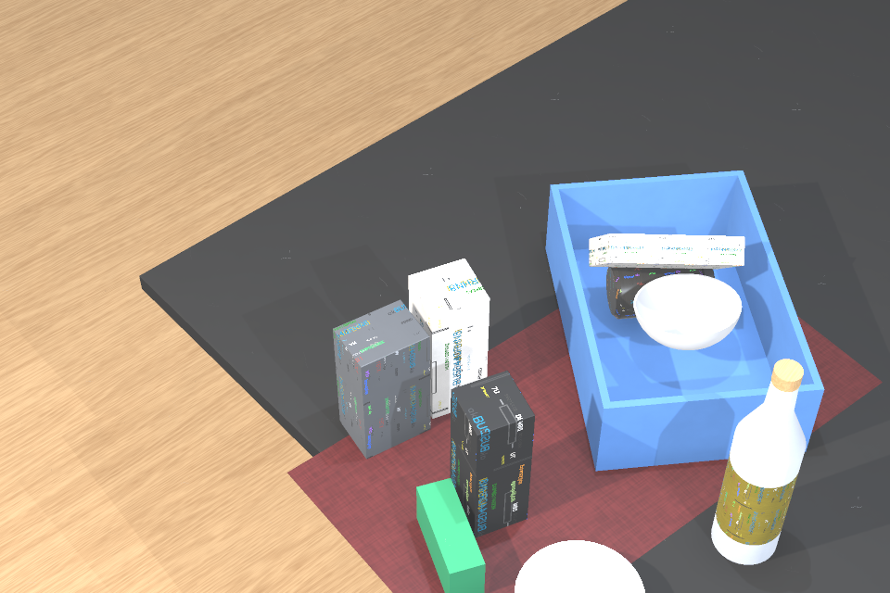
**Question:** does the box located at x=667, y=251 exceed 3 meters in distance from the camera
Yes or no?
**Answer:** No

**Question:** Given point x=654, y=252 and point x=320, y=529, return the one farther from the camera. Tell me briefly.
**Answer:** Looks like point x=320, y=529.

**Question:** Estimate the distance that separates the bowl located at x=687, y=310 and the box located at x=667, y=251. Answer in a sentence.
**Answer:** It comes to 0.12 meters.

**Question:** Depth to the bowl located at x=687, y=310, please. Answer in a sentence.
**Answer:** It's roughly 1.90 meters from the lens.

**Question:** Along the viewing direction, how far away is point x=609, y=582? Answer in a sentence.
**Answer:** I'd estimate 1.66 meters.

**Question:** What's the distance from my viewpoint to point x=496, y=495? Tell me briefly.
**Answer:** Roughly 1.67 meters.

**Question:** How far does point x=476, y=333 lie from the point of view of this shot? Tell me briefly.
**Answer:** About 1.76 meters from the camera.

